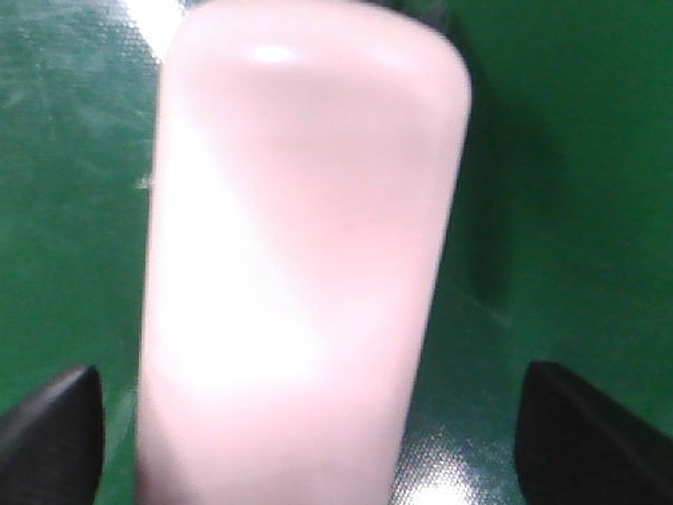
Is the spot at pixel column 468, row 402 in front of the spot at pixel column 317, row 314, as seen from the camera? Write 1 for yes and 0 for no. 0
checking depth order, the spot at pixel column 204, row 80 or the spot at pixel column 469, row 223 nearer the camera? The spot at pixel column 204, row 80
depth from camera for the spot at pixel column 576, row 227 14.3 cm
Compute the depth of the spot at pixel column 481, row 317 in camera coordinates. 15.1 cm
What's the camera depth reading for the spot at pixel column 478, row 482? 16.6 cm
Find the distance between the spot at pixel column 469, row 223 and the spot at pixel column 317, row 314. 6.1 cm
